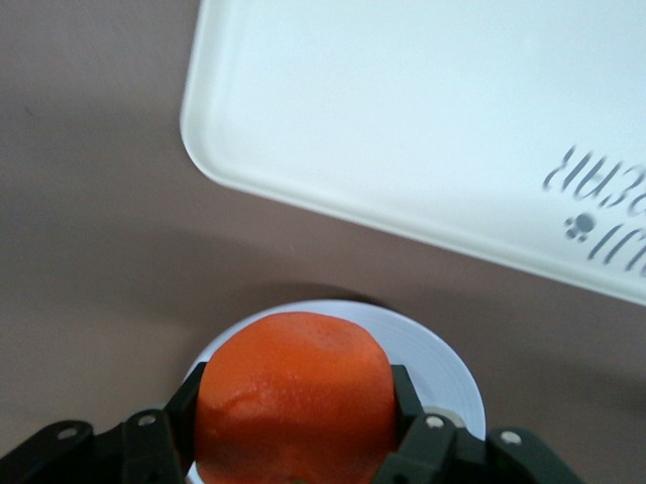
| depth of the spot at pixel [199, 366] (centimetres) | 14.9 |
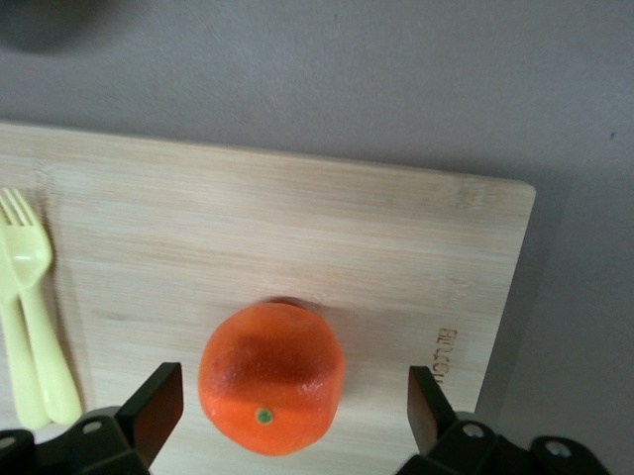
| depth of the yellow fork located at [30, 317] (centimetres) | 22.7 |
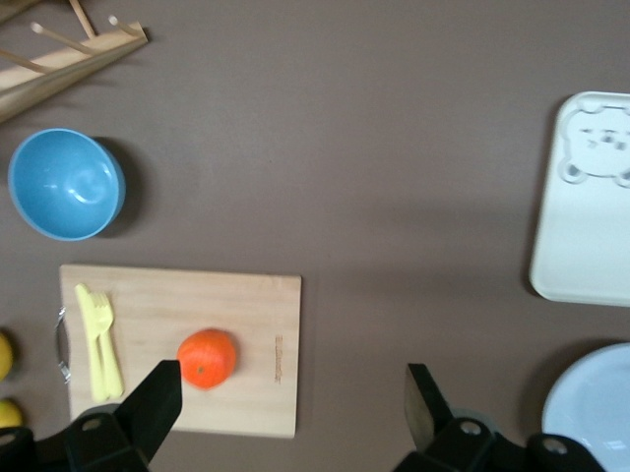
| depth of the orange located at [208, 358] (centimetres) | 47.4 |
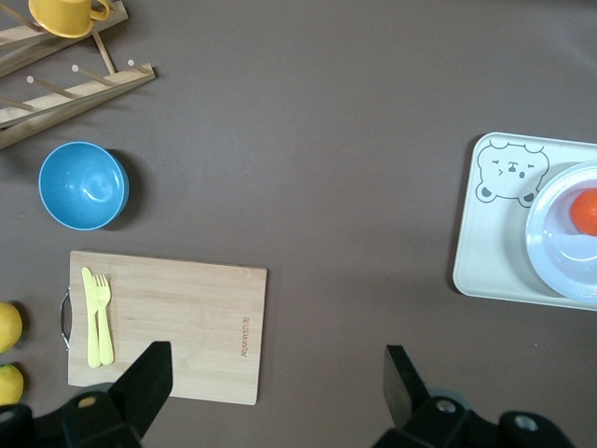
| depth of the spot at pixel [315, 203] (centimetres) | 59.0 |
